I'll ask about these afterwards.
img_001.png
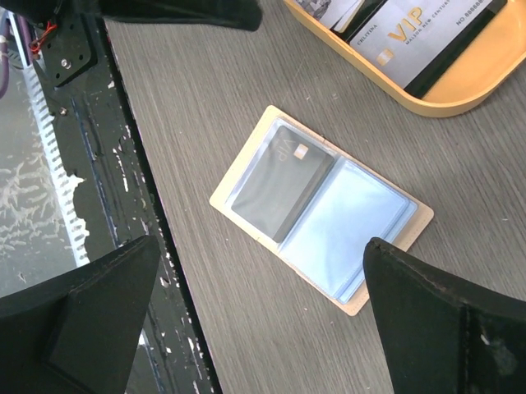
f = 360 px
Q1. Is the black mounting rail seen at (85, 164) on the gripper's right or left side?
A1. left

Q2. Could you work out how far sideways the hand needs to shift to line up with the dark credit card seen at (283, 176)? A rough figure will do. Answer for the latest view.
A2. right 18 millimetres

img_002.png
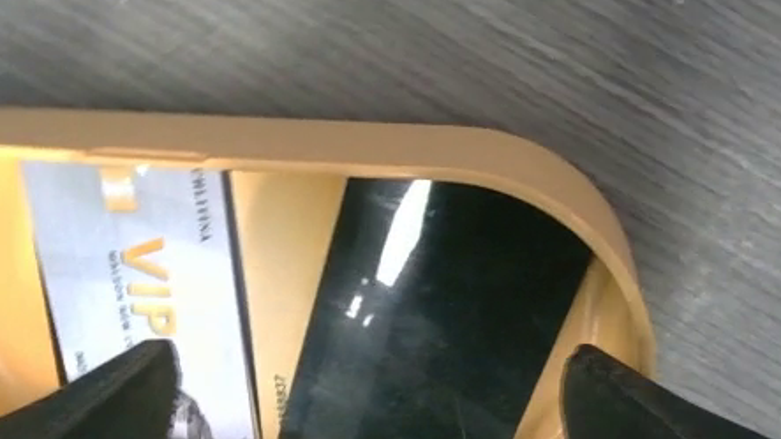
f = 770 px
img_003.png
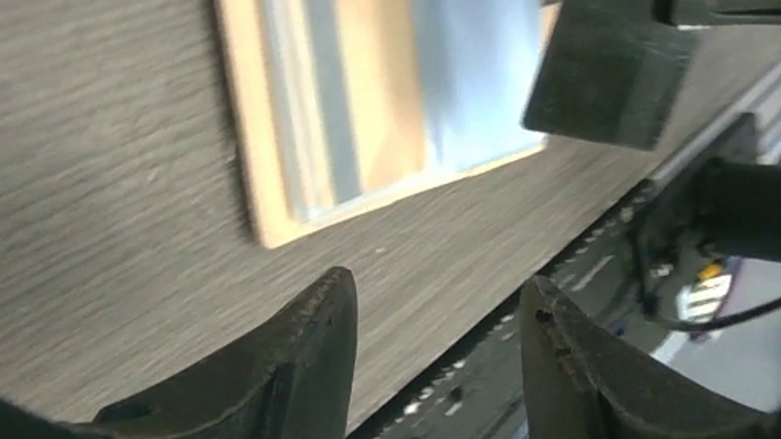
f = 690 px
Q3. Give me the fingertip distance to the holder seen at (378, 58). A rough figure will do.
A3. 110 millimetres

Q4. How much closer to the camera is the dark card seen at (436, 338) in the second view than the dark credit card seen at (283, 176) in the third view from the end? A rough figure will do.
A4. 121 millimetres

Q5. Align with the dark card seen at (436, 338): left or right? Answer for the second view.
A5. right

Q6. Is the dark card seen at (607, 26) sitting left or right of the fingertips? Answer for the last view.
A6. right

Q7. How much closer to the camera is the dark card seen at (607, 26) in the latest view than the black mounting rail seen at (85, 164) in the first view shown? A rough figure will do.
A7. 179 millimetres

